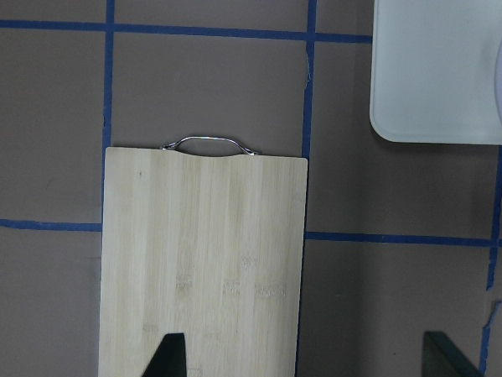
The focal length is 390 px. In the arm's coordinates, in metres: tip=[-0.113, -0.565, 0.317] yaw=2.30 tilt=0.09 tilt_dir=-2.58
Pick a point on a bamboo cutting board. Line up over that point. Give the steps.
Bamboo cutting board: at (201, 269)
Going straight down, the gripper lands at: (279, 244)
Offset right in the picture ≈ -0.095 m
Offset up in the picture ≈ -0.027 m
Picture right, in the arm's axes = (cos(yaw), sin(yaw)) = (cos(2.30), sin(2.30)) = (-0.666, 0.746)
Picture up, in the arm's axes = (-sin(yaw), cos(yaw)) = (-0.746, -0.666)
Move = offset right × picture right + offset up × picture up = -0.095 × (-0.666, 0.746) + (-0.027) × (-0.746, -0.666) = (0.083, -0.053) m
Goal = tip + move = (-0.113, -0.565) + (0.083, -0.053) = (-0.030, -0.618) m
Distance to move = √(0.083² + (-0.053)²) = 0.098 m
Lined up to begin with (within 0.02 m)? 0.098 ≥ 0.02, so no
